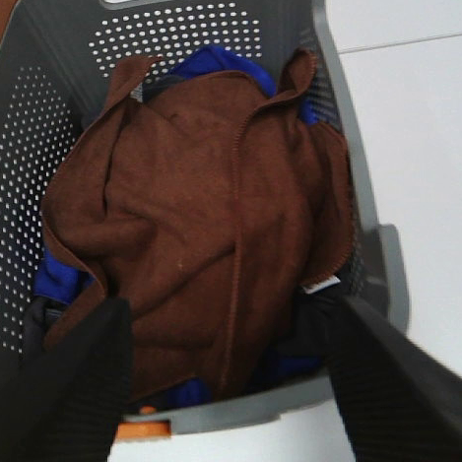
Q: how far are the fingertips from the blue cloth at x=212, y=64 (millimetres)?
421
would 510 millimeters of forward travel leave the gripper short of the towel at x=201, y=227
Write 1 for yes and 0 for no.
0
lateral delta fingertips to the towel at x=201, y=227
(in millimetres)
left: 16
